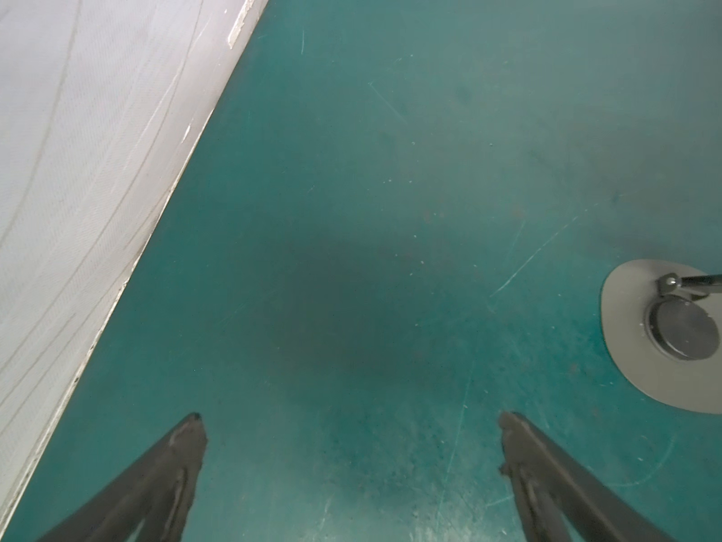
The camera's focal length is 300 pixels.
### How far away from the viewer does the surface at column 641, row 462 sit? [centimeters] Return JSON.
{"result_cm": 17}

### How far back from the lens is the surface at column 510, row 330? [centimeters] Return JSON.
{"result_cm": 19}

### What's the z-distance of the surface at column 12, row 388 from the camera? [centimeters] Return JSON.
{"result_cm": 19}

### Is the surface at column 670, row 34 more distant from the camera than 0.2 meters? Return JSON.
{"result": true}

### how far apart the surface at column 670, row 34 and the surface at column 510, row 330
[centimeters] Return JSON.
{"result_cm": 29}

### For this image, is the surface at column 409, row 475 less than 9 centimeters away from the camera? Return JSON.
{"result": false}

